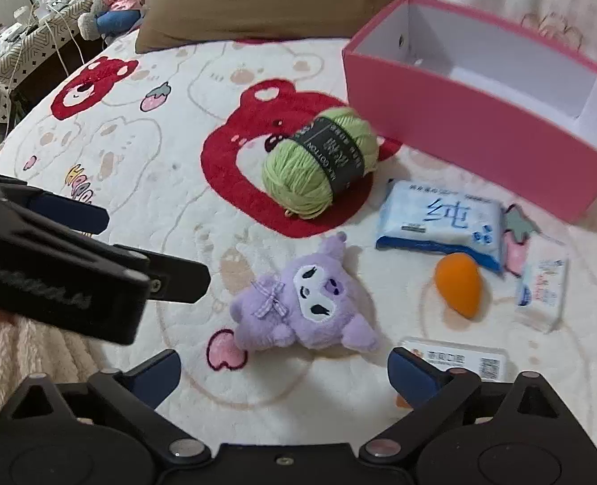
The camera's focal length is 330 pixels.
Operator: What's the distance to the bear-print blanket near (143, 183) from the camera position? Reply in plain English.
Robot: Relative to the camera, the bear-print blanket near (143, 183) sits at a depth of 0.394 metres.
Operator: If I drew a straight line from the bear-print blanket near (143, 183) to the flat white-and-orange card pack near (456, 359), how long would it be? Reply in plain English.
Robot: A string stretched from the bear-print blanket near (143, 183) to the flat white-and-orange card pack near (456, 359) would measure 0.399 metres.
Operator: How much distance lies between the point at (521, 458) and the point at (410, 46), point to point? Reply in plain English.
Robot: The segment joining the point at (521, 458) and the point at (410, 46) has a length of 0.527 metres.
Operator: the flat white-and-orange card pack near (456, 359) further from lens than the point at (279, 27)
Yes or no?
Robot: No.
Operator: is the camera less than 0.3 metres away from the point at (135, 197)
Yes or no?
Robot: No.
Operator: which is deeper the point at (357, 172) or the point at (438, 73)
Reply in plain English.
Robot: In this photo, of the point at (357, 172) and the point at (438, 73), the more distant one is the point at (438, 73).
